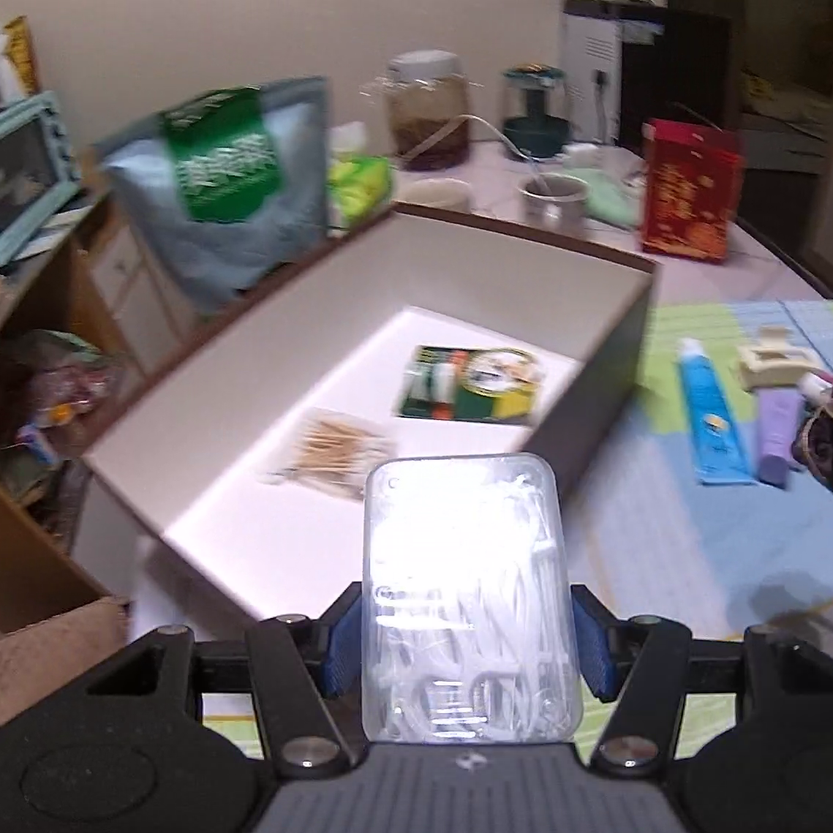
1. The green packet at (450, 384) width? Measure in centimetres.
10.7
